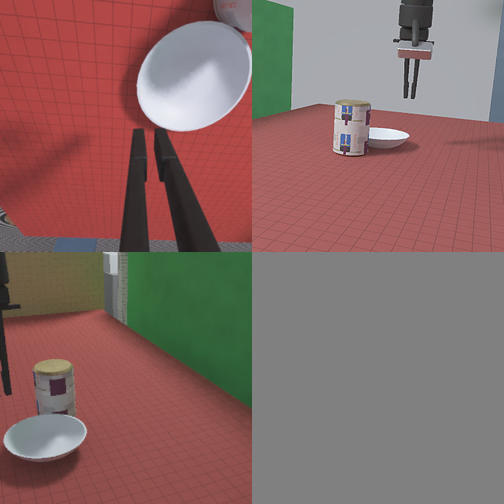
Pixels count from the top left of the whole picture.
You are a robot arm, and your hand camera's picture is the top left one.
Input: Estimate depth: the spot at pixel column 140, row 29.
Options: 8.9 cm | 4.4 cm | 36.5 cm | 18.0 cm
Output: 18.0 cm
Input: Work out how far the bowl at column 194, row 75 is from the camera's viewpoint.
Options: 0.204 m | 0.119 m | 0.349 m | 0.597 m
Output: 0.204 m
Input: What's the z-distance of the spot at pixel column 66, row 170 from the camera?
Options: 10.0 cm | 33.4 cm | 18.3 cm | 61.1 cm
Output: 33.4 cm
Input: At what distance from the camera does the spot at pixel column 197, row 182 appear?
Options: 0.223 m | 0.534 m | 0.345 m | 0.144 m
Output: 0.345 m
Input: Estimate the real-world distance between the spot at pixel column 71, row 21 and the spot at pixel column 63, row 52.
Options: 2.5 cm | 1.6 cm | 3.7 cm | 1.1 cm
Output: 3.7 cm
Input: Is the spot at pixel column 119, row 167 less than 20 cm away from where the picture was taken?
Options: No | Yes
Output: No
